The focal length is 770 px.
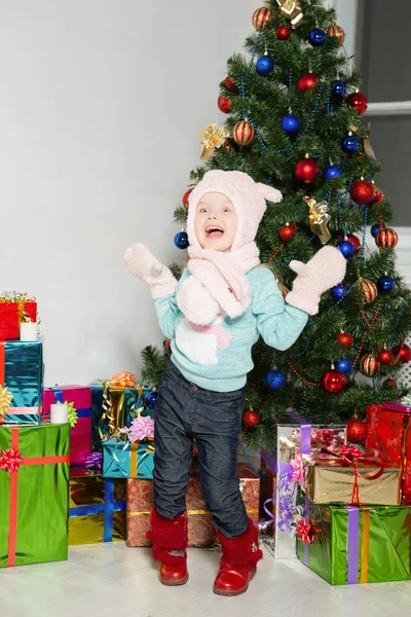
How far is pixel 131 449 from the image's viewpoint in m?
2.25

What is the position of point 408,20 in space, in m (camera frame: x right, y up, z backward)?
(0.83, 1.17, -3.15)

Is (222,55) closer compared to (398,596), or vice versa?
(398,596)

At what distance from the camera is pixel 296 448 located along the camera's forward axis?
215 centimetres

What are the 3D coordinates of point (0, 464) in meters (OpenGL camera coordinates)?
(-0.54, -0.41, -2.04)

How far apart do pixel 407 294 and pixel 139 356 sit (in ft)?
3.50

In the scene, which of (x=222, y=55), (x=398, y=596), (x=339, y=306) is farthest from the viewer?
(x=222, y=55)

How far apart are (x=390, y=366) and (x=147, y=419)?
2.56ft

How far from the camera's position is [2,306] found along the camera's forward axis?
6.88ft

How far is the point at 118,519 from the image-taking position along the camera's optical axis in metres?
2.29

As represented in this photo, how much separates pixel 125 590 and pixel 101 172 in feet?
4.91

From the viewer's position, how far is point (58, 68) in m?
2.67

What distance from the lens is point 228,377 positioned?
191 cm

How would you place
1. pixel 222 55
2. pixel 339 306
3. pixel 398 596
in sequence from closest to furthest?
pixel 398 596 < pixel 339 306 < pixel 222 55

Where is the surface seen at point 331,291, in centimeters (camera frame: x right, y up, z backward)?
(38, 5, -233)

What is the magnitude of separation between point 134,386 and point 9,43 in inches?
46.9

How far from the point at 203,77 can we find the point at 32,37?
0.75 metres

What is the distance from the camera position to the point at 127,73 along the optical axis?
2857mm

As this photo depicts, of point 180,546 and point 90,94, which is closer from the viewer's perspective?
point 180,546

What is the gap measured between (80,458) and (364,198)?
1165 millimetres

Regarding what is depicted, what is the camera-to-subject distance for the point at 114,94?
283cm

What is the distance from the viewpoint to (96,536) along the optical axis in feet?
7.48
